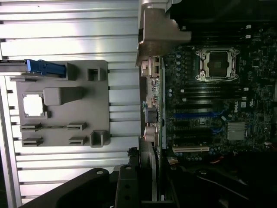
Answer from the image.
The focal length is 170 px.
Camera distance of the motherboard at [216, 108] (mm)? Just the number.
403
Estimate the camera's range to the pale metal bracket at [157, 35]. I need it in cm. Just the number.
8.7
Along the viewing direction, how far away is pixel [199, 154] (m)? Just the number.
0.416
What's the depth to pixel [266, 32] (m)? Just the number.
0.383
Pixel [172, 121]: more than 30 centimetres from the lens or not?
yes
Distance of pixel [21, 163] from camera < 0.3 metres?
no
